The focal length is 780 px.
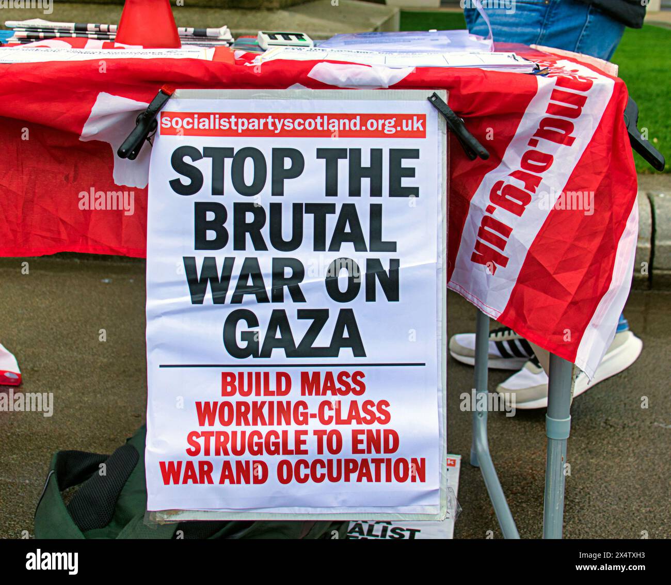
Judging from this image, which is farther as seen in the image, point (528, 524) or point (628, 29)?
point (628, 29)

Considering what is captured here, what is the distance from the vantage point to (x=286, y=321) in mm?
1500

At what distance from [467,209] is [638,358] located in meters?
2.05

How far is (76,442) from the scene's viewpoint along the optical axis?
8.63ft

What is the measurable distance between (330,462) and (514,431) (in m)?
1.42

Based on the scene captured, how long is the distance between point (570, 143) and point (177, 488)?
1.00 m

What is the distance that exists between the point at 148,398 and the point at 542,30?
170 cm

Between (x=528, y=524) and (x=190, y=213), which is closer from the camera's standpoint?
(x=190, y=213)

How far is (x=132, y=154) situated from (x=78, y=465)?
1105 millimetres

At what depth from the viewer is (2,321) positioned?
11.7ft

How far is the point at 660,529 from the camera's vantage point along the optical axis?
2205 mm

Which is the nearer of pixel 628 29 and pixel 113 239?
pixel 113 239

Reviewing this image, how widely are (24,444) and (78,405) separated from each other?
0.30m

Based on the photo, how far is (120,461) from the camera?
213cm

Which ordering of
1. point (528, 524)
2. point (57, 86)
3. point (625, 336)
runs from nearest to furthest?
point (57, 86) → point (528, 524) → point (625, 336)

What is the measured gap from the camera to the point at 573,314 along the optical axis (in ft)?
4.92

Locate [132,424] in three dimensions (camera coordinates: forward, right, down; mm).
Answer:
(2748, -714, 464)

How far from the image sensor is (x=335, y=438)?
1505 mm

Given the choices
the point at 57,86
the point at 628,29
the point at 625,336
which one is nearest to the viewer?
the point at 57,86

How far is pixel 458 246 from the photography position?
1683 mm

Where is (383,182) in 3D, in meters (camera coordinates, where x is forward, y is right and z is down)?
(1.48, 0.09, -0.21)

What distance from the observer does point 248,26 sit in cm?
571

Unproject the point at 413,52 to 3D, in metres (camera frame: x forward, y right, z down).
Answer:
(1.69, 0.17, -0.52)
